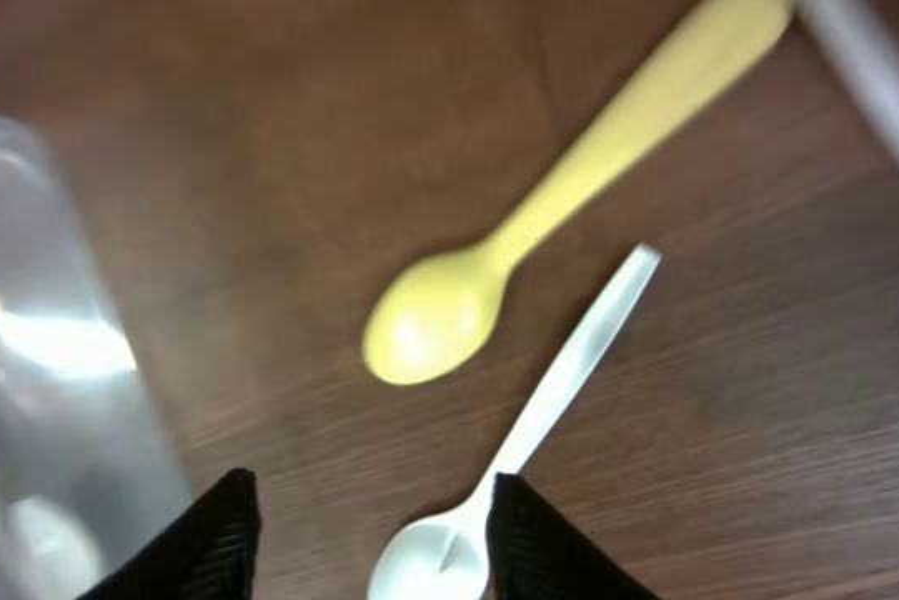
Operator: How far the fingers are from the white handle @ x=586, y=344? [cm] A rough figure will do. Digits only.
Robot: 11
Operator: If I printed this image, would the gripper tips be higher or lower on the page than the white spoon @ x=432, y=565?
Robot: higher
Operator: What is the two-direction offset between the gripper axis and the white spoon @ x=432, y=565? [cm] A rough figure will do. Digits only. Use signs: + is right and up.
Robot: 2, -10
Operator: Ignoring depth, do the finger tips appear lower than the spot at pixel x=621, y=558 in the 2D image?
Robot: no
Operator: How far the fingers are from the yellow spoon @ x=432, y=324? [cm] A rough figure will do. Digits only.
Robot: 8
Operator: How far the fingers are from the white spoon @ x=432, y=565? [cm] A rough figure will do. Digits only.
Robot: 12
